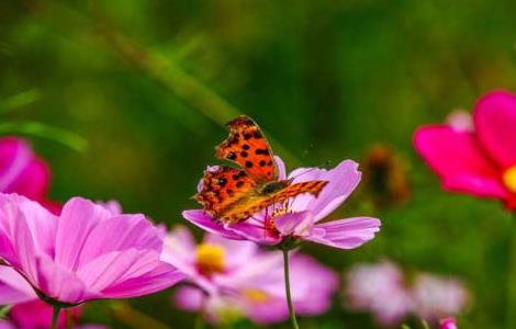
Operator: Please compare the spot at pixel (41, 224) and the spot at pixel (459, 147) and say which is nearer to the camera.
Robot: The spot at pixel (41, 224) is closer to the camera.
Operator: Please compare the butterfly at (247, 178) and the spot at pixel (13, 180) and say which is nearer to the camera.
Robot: The butterfly at (247, 178) is closer to the camera.
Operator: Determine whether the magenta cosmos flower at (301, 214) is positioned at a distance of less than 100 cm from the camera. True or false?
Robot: True
